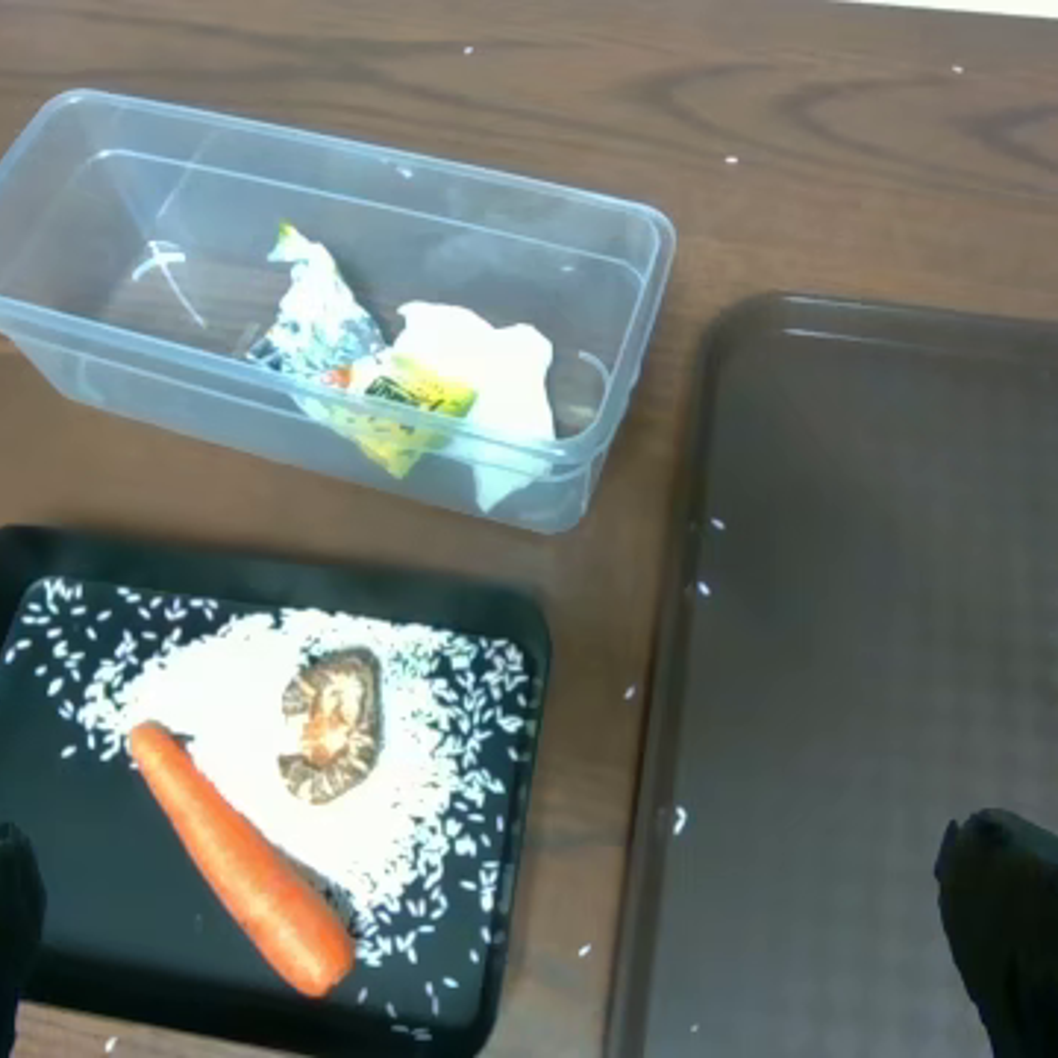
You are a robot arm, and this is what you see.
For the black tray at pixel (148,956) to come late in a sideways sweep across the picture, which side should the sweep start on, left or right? right
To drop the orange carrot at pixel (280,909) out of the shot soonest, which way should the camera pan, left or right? right
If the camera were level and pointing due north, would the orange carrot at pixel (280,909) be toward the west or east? west
